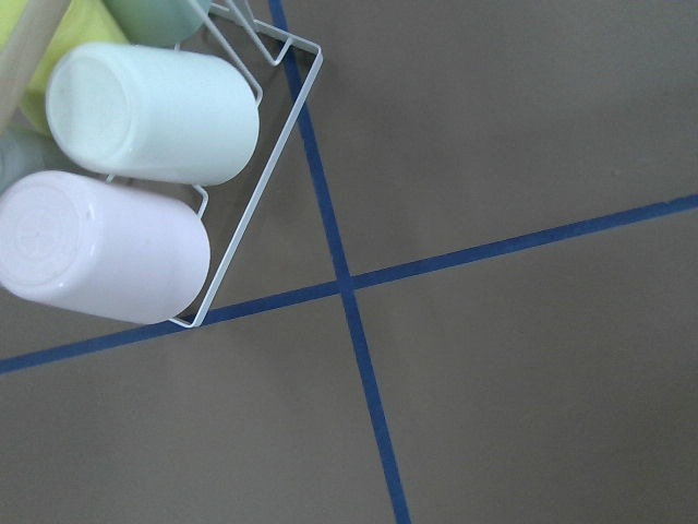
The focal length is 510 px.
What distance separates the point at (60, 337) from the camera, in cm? around 37.4 cm
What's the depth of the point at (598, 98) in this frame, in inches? around 14.5 in
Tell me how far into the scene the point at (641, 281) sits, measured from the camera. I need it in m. around 0.354 m
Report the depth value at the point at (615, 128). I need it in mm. around 366 mm
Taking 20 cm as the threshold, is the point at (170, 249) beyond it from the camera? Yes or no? yes
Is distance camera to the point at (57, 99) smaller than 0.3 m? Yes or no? yes
